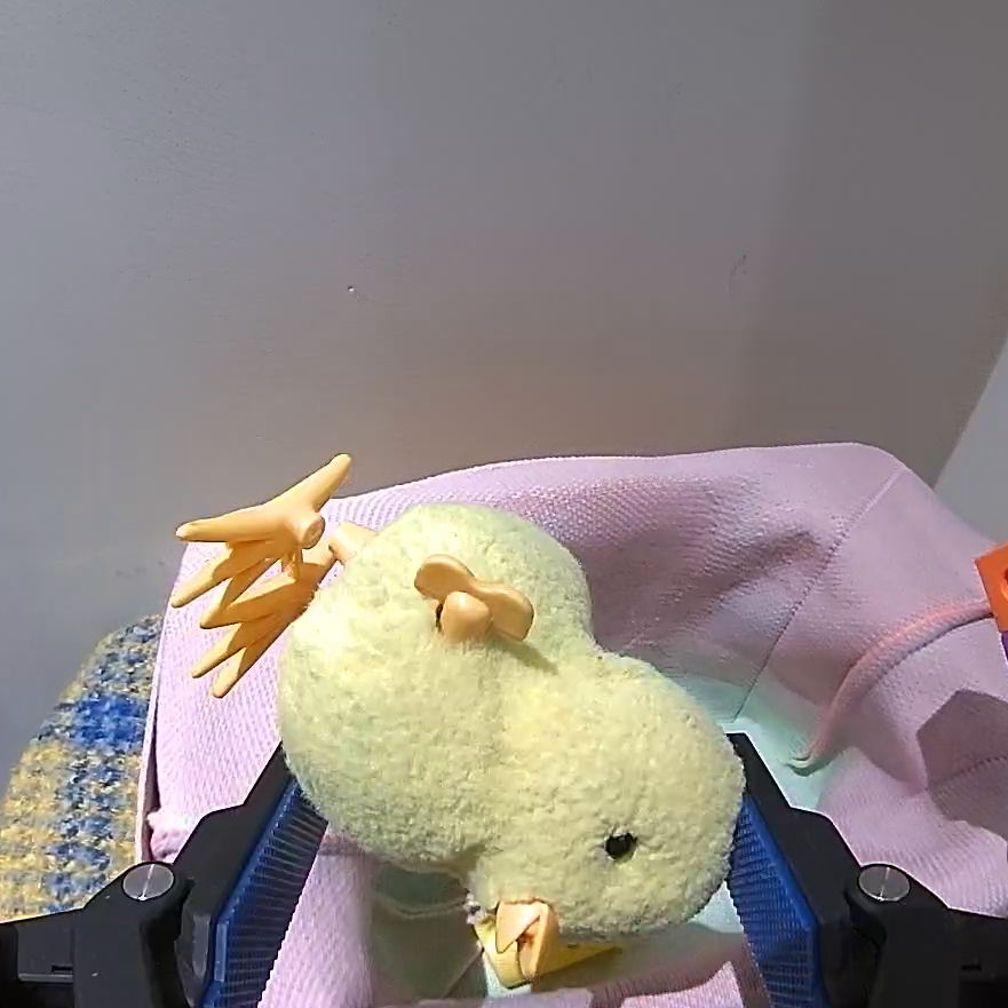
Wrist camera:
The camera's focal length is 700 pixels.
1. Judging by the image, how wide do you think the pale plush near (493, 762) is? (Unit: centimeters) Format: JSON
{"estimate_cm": 4.2}
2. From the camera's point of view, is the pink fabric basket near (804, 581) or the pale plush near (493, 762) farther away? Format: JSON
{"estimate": "pink fabric basket"}
